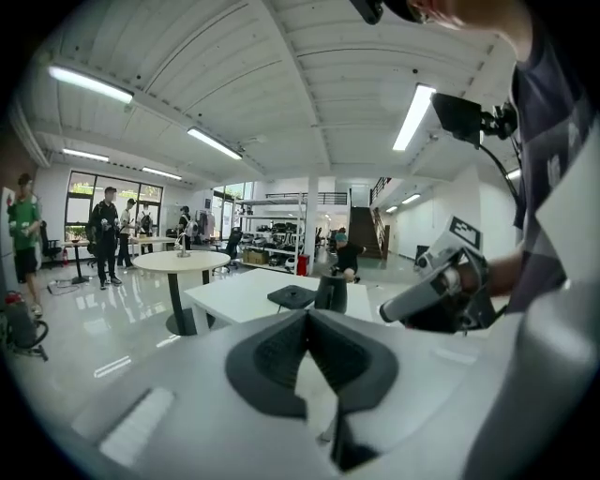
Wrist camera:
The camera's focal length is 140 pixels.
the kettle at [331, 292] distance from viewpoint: 45cm
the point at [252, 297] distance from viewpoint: 59cm
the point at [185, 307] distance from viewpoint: 144cm
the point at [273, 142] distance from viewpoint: 249cm
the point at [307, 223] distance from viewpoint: 352cm
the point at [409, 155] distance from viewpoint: 227cm
